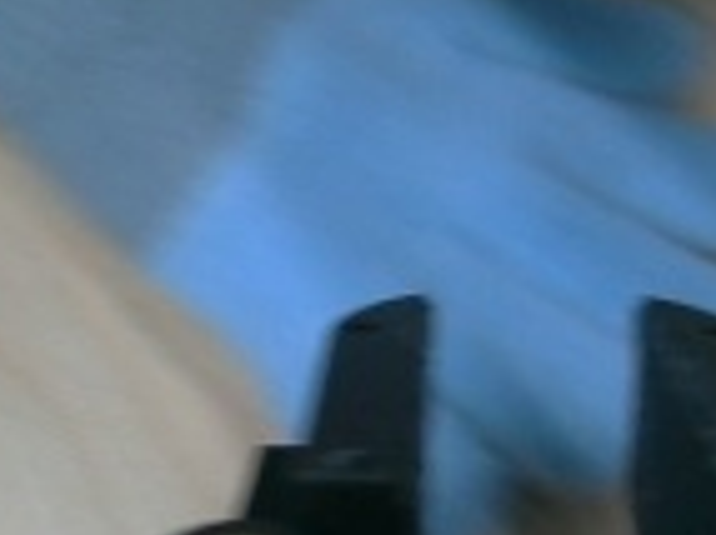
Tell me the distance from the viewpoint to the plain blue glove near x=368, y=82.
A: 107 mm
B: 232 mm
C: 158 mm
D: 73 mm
C
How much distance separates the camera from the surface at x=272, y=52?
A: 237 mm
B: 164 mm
B
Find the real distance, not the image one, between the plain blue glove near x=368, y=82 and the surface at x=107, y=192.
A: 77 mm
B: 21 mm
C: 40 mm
C
